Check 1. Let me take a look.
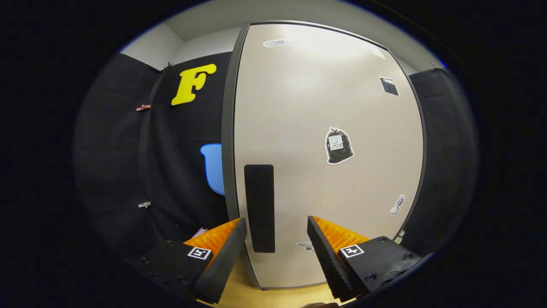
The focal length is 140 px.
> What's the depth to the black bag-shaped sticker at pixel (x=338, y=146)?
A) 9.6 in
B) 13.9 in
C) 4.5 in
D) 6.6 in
D)
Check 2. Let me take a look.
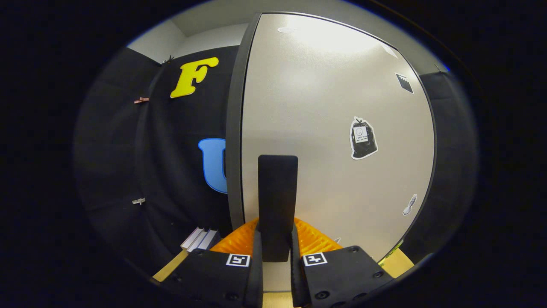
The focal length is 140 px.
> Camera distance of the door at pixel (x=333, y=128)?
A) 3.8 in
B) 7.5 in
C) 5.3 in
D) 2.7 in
C)
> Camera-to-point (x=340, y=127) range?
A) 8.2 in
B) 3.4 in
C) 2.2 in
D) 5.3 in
D)
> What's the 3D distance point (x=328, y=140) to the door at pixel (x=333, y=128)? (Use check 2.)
0.6 in
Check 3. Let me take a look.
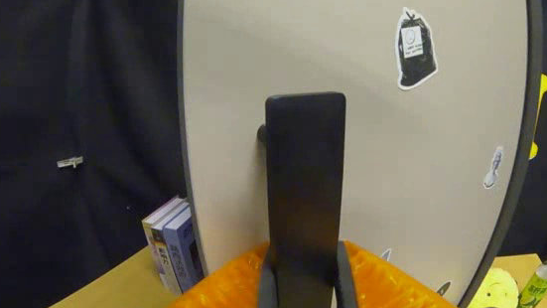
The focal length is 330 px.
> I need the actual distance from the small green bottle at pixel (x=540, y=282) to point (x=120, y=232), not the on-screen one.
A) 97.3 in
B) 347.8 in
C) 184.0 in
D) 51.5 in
D)
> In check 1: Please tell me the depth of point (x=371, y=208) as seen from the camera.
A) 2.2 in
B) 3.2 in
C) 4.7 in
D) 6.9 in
D)
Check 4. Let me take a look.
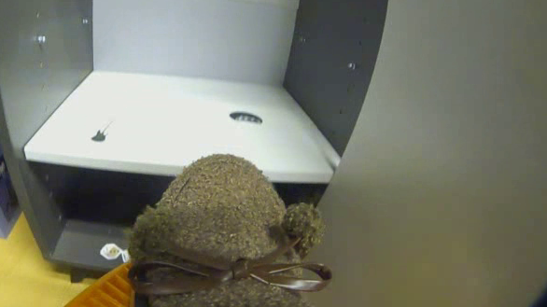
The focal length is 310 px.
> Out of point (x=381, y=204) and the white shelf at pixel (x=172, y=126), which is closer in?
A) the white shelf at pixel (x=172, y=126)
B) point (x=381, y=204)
B)
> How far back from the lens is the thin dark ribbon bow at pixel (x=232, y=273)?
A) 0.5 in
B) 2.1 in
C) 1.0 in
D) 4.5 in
D)
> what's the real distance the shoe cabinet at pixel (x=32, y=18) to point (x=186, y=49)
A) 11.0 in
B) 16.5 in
A)
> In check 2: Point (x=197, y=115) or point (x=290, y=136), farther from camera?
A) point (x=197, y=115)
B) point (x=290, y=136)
A)
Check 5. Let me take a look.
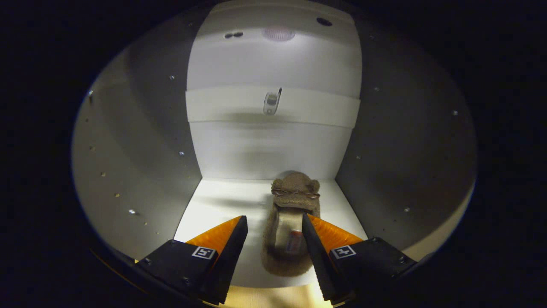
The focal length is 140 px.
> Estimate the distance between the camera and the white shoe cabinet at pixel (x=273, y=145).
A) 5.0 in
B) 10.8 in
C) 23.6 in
B)
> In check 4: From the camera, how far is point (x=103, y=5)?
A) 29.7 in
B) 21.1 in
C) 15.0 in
C)
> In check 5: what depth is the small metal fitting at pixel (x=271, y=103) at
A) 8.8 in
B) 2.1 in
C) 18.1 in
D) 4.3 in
A)
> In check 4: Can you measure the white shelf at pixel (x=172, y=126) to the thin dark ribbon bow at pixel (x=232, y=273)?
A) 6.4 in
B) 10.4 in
B)
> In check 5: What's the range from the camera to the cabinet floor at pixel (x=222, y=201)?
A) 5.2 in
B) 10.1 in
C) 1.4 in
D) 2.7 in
B)
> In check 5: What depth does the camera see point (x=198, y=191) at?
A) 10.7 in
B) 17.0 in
A)
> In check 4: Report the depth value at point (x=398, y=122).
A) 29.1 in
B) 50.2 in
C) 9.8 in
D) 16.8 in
C)
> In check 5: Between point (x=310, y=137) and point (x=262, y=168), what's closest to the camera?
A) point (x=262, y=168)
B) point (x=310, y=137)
B)
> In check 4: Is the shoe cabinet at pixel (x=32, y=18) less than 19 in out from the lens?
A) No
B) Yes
B)
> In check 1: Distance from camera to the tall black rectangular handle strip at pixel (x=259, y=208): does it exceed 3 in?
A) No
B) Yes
B)
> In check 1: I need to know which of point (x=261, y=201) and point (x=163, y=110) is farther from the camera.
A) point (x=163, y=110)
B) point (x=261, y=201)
A)
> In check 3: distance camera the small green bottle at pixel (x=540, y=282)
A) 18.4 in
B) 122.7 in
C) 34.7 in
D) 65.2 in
A)
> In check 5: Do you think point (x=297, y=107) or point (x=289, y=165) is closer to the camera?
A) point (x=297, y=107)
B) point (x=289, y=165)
A)
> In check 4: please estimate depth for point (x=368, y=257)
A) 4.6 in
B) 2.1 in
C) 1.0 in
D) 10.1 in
D)
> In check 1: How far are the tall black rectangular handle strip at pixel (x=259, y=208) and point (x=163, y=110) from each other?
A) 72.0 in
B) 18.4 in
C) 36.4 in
C)
